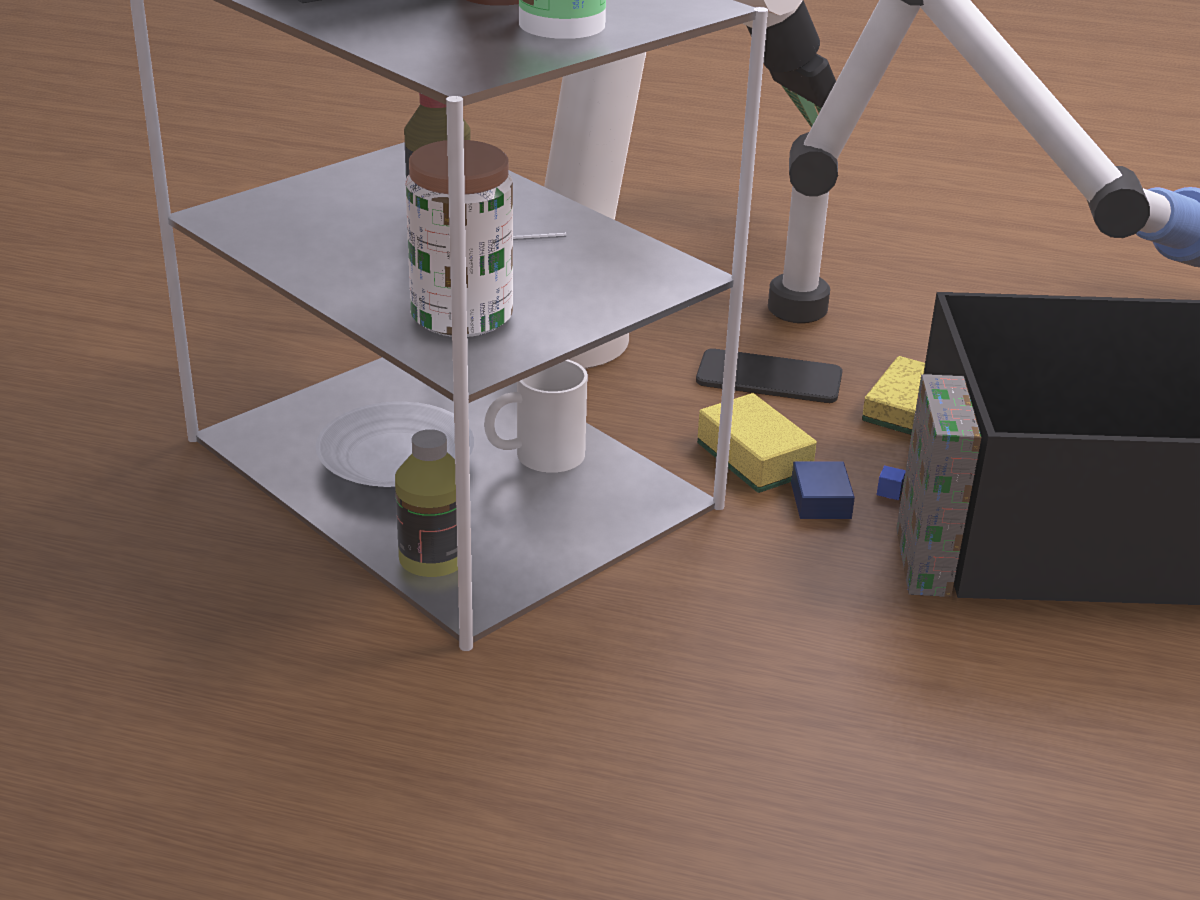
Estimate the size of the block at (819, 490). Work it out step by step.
Real span ~ 5.6 cm
Edge pixels: (793, 490), (852, 490)
Span in the image = 852 - 793 = 59 px
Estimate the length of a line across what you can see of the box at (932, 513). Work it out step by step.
Real span ~ 19.5 cm
Edge pixels: (920, 594), (955, 376)
Span in the image = sqrt((955 - 920)**2 + (594 - 376)**2) = 221 px
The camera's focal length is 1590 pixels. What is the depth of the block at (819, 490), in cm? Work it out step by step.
Distance = focal length * real span / span in the image = 1590 * 5.6 / 59 = 150.9 cm
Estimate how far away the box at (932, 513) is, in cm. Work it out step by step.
Distance = focal length * real span / span in the image = 1590 * 19.5 / 221 = 140.3 cm
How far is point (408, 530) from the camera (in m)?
1.382
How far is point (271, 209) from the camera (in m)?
1.476
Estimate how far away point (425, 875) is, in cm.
112.6
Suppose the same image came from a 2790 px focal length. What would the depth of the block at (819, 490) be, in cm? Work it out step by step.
Distance = focal length * real span / span in the image = 2790 * 5.6 / 59 = 264.8 cm
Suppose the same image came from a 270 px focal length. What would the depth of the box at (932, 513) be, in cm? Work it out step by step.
Distance = focal length * real span / span in the image = 270 * 19.5 / 221 = 23.8 cm
